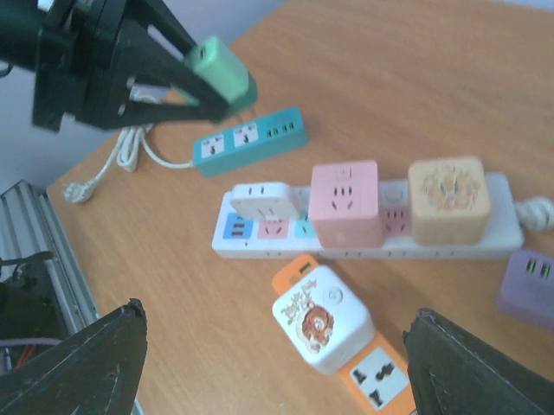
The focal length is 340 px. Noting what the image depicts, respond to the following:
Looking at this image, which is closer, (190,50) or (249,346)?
(190,50)

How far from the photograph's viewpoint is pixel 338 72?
516mm

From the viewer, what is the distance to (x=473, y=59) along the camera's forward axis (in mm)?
445

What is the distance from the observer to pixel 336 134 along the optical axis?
17.73 inches

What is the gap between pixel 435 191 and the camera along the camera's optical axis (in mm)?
267

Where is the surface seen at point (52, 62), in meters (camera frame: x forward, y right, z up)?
(0.156, -0.103, 0.066)

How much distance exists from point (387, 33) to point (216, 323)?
491mm

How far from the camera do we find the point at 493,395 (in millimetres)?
61

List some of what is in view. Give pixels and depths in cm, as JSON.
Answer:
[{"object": "white cube", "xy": [321, 318], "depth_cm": 24.0}, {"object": "orange strip", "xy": [372, 373], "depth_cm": 26.5}, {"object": "purple block", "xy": [530, 285], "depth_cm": 26.3}, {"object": "white strip", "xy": [433, 252], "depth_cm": 30.9}]

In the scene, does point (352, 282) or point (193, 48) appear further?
point (352, 282)

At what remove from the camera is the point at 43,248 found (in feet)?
1.66

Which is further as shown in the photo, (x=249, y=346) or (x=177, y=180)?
(x=177, y=180)

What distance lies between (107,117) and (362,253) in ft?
0.82

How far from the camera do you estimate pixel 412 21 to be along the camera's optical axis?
525mm

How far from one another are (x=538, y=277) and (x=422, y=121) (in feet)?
0.73

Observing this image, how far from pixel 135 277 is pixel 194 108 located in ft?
0.94

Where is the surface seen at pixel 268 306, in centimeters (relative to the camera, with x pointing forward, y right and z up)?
(35.3, -0.6, -10.5)

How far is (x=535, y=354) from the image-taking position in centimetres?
26.4
